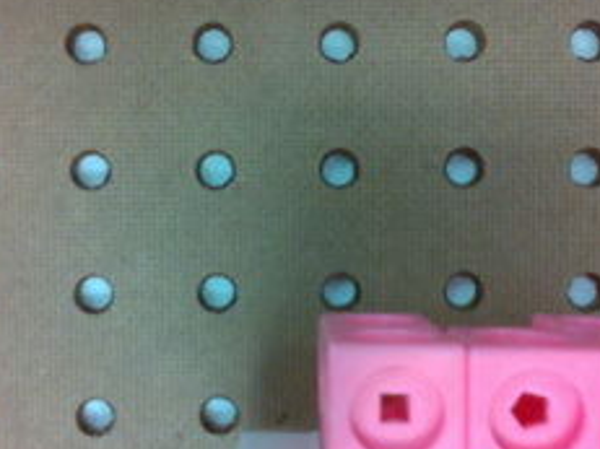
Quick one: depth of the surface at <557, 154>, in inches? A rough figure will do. 6 inches.
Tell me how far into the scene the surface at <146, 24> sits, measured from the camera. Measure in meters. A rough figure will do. 0.16 meters.
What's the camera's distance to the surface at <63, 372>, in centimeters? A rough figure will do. 16 centimeters.
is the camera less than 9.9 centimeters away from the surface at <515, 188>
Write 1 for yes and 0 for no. 0
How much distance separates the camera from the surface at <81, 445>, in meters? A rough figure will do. 0.16 meters.
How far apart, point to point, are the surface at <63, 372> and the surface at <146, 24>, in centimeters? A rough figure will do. 7 centimeters.
